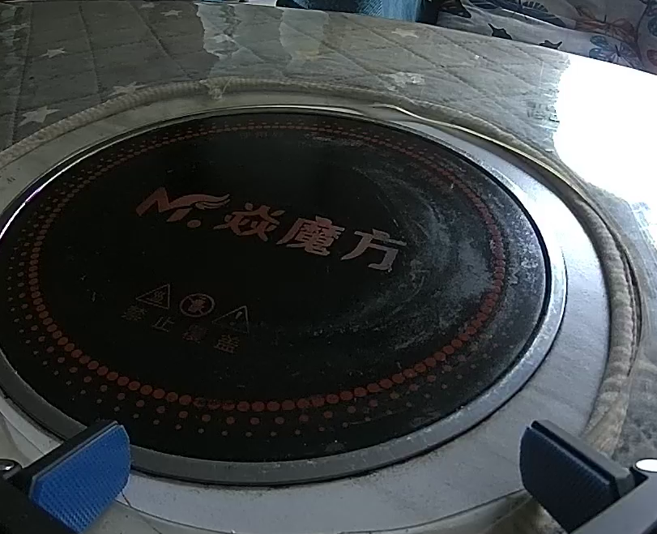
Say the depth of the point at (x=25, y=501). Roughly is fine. Estimated at 7 cm.
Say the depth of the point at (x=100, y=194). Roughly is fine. Estimated at 26 cm.
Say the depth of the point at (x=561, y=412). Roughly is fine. Estimated at 17 cm.
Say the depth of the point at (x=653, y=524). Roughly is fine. Estimated at 7 cm.
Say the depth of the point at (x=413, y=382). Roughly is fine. Estimated at 18 cm.
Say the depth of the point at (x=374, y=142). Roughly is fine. Estimated at 31 cm.
